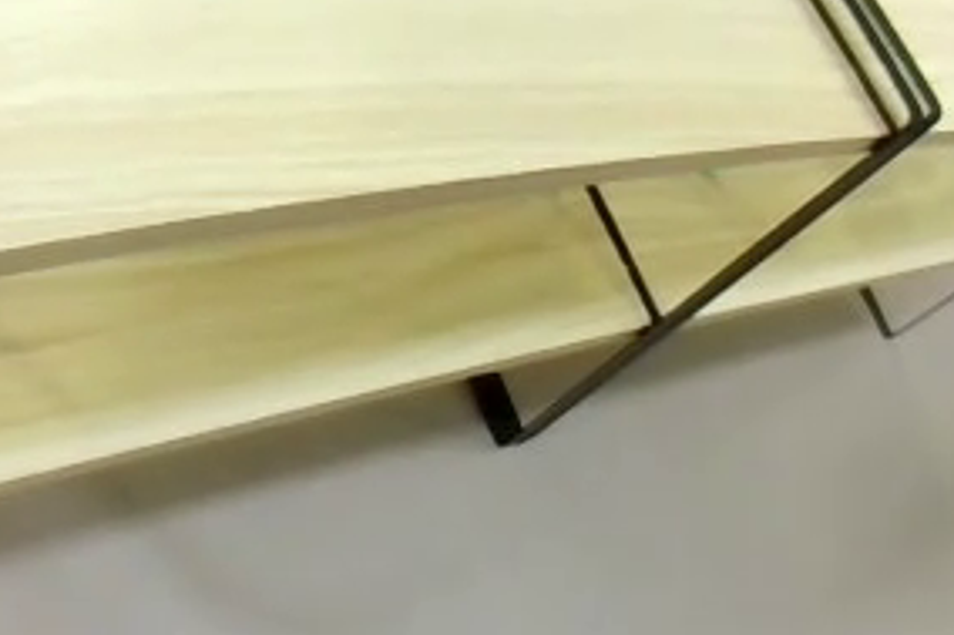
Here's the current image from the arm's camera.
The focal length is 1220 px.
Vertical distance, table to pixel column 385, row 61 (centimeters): 34
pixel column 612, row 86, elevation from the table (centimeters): 34
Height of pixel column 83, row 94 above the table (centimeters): 34
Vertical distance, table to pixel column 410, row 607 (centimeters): 0
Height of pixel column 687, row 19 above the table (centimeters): 34
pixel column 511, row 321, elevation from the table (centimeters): 16
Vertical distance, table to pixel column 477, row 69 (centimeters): 34
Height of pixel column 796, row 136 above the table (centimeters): 34
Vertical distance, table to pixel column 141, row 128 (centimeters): 34
